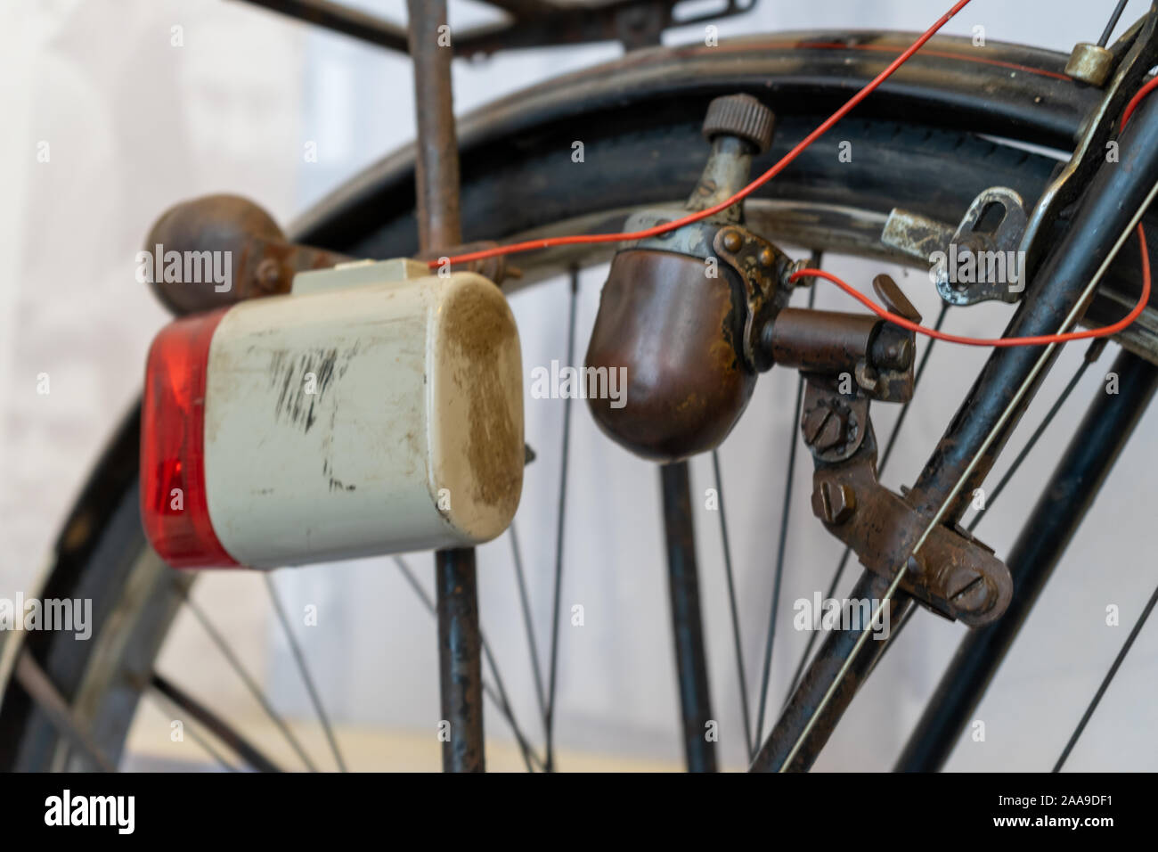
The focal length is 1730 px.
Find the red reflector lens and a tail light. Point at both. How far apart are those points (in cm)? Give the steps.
Red reflector lens: pixel (177, 446), depth ≈ 43.0 cm
Tail light: pixel (335, 422), depth ≈ 39.8 cm
Offset across the image ≈ 4.4 cm
Depth offset = 43.0 − 39.8 = 3.2 cm
Straight-line distance = √(offset across the image² + depth offset²) = √(4.4² + 3.2²) = 5.4 cm
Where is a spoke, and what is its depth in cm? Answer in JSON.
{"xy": [558, 539], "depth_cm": 52.7}
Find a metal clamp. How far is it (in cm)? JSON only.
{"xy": [892, 517], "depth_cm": 36.9}
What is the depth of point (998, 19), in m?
0.599
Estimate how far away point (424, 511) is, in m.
0.390
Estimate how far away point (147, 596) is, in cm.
60.9
